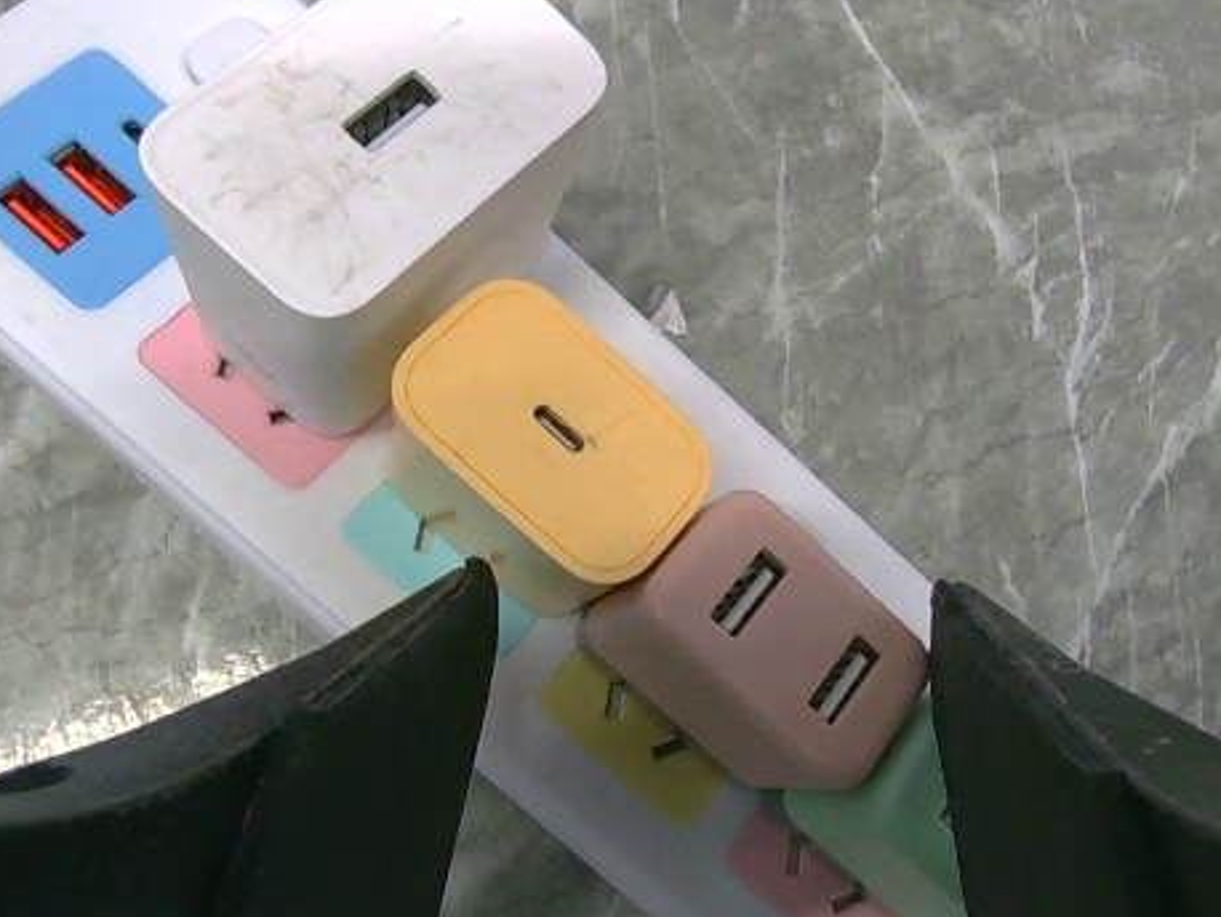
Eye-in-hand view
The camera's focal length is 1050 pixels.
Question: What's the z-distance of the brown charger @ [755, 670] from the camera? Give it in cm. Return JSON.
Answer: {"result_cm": 13.9}

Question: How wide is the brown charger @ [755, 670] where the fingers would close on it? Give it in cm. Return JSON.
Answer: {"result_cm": 4.0}

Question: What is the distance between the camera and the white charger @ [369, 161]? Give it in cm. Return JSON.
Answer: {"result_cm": 12.5}

